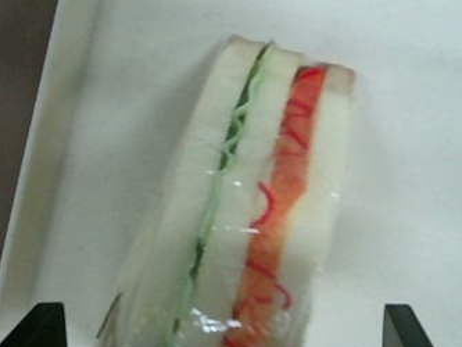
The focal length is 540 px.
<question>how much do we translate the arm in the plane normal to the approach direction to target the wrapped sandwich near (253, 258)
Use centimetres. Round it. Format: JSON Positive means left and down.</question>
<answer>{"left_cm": -1, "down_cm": -2}</answer>
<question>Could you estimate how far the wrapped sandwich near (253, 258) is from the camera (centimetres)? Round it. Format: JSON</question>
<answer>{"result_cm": 15}</answer>
